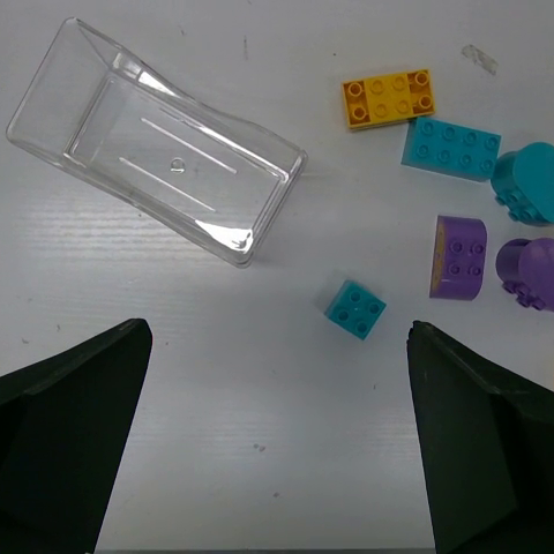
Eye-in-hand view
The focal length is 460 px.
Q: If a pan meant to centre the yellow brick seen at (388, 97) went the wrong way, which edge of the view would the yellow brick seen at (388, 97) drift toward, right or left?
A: right
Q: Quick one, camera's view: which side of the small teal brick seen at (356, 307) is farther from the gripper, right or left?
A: right
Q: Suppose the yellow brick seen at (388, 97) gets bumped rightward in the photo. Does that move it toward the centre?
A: no
